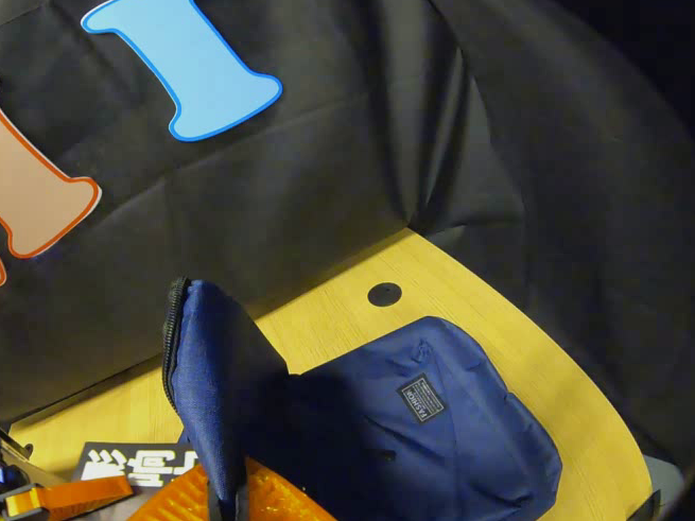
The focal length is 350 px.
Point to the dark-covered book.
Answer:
(132, 464)

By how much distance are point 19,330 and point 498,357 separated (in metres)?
0.678

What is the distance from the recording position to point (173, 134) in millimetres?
360

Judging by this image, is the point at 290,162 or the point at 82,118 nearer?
the point at 82,118

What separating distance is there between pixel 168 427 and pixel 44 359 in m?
0.252

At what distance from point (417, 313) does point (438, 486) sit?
1.004 ft

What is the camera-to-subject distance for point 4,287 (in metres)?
0.278

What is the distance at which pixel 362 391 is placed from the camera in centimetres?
32.9

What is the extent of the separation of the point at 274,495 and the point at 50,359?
53.5 cm

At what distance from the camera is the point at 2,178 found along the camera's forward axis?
23.7cm

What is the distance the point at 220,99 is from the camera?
37.1 cm

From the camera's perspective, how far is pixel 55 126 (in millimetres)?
264

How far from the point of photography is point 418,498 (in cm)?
21.3

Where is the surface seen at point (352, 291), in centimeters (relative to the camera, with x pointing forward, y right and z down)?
(57.8, 1.0, 5.8)

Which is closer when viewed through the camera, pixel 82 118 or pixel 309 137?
pixel 82 118

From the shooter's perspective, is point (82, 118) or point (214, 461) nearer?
point (214, 461)

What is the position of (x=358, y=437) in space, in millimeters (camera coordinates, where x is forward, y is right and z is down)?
(279, 21, 181)

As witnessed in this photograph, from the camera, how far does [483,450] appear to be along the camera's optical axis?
0.237 meters
